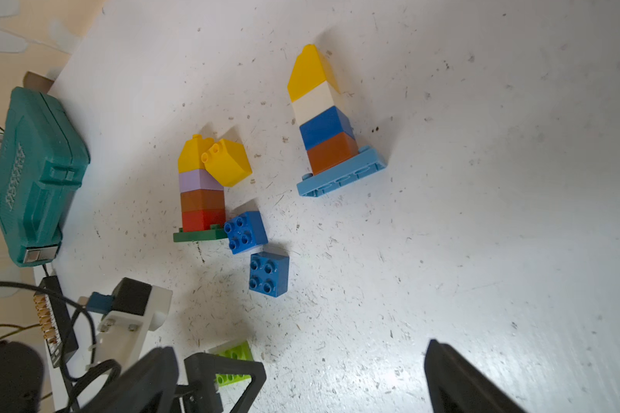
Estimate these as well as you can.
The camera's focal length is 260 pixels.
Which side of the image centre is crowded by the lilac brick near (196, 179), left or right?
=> left
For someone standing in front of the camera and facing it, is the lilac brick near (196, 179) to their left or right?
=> right
